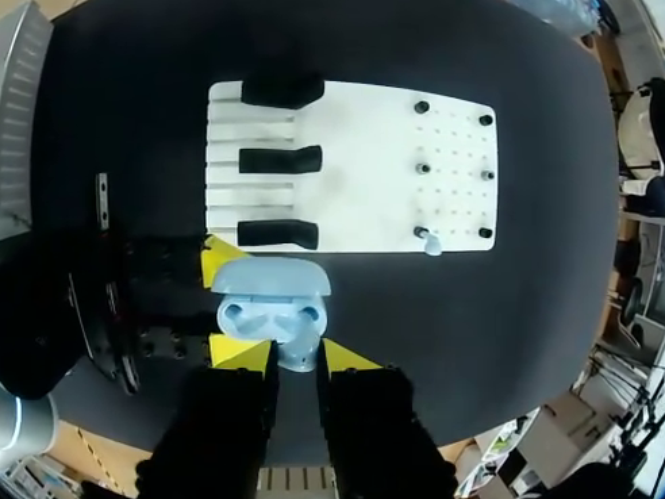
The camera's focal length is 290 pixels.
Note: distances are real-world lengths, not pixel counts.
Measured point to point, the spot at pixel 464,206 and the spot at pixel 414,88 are 0.129 metres apart.
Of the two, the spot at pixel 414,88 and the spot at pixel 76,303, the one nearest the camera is the spot at pixel 76,303.
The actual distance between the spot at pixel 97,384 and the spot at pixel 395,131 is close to 0.474 metres.
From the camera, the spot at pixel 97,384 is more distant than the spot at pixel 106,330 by 0.143 metres.
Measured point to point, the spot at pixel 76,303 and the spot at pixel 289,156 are 0.187 metres apart.
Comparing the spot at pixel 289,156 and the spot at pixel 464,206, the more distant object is the spot at pixel 464,206.
